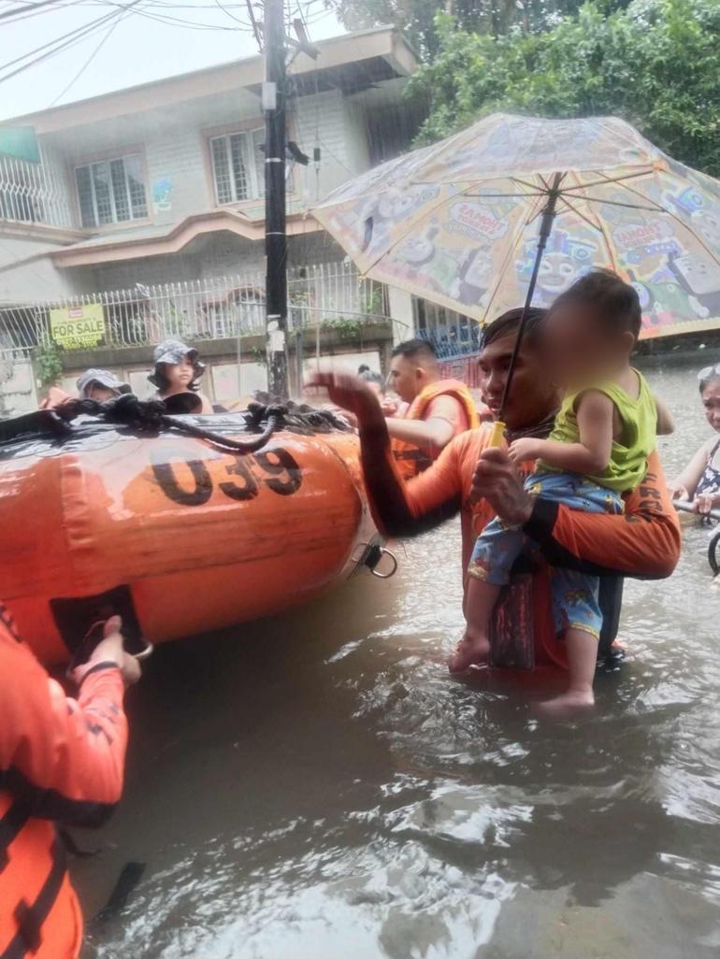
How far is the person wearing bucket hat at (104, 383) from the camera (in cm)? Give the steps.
Opposite edges: (77, 381), (132, 392)
True size ≈ 35.2 cm
Size in pixels = √((132 - 77)² + (392 - 381)²) = 56 px
Focal length ≈ 770 px
Distance from the camera = focal length × true size / size in pixels = 770 × 35.2 / 56 = 484.0 cm
